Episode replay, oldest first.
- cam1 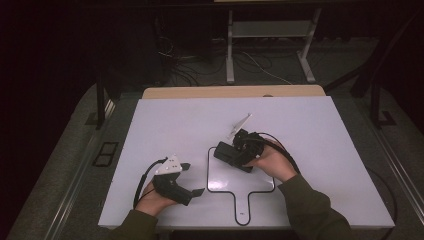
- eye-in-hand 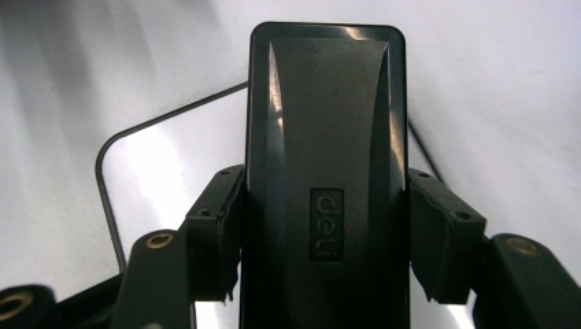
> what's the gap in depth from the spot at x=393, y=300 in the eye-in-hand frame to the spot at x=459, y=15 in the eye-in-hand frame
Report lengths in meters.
0.103 m
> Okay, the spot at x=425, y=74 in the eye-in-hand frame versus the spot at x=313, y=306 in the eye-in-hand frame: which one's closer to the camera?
the spot at x=313, y=306 in the eye-in-hand frame
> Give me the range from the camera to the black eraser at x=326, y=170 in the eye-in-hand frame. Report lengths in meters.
0.077 m
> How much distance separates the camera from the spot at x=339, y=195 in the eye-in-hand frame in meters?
0.076 m
